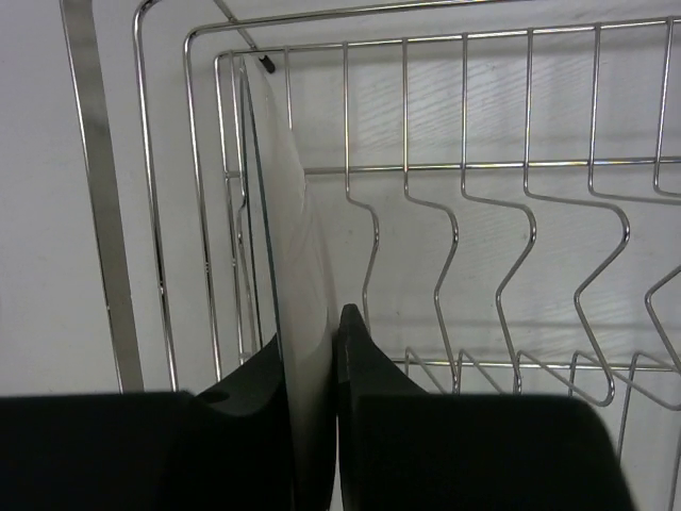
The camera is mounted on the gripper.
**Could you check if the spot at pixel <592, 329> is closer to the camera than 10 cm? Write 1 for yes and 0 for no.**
0

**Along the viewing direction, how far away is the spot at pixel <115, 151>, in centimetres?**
It's 26.8 cm away.

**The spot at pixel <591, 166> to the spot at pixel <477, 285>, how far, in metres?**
I'd say 0.089 m.

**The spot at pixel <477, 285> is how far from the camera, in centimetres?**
Roughly 25.1 cm from the viewpoint.

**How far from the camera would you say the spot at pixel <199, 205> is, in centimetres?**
Looks like 26.4 cm.

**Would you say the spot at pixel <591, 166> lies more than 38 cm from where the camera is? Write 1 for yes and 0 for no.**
0

